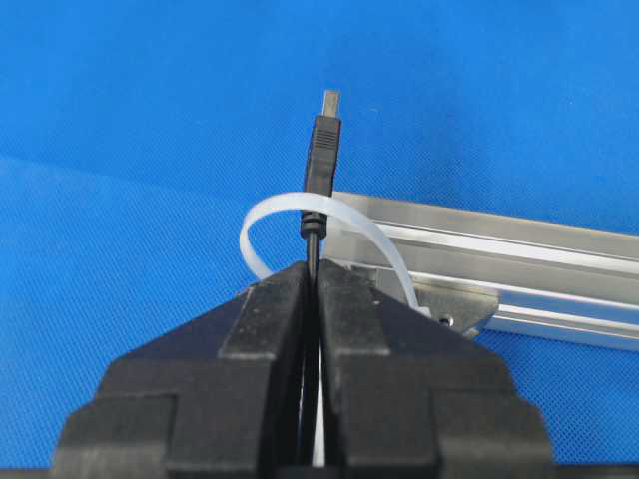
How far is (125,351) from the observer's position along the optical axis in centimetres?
20.3

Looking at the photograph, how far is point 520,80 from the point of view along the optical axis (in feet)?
0.869

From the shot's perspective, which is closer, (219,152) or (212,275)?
(212,275)

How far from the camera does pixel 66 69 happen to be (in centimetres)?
26.2

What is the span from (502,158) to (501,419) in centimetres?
18.1

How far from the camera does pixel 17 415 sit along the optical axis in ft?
0.630

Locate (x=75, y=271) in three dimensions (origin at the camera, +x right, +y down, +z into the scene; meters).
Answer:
(-0.080, 0.008, 0.216)

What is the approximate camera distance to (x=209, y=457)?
0.077m

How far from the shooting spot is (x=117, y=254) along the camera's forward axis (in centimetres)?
22.0

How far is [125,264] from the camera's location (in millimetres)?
218

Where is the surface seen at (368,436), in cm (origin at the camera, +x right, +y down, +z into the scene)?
(0.6, 2.3, 7.8)

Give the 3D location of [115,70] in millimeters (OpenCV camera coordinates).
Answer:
(-81, -72, 262)

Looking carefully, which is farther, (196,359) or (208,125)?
(208,125)

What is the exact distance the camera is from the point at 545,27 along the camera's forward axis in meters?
0.282

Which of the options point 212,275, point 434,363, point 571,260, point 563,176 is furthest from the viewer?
point 563,176

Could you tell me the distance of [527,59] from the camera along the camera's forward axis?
27.1 centimetres

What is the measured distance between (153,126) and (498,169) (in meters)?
0.131

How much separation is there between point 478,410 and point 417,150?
17.6 cm

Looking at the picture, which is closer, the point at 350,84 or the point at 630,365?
the point at 630,365

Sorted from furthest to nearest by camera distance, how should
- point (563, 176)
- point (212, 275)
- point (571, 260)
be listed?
1. point (563, 176)
2. point (212, 275)
3. point (571, 260)

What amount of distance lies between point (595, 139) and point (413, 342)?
0.187 meters

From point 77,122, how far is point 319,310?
6.46 inches
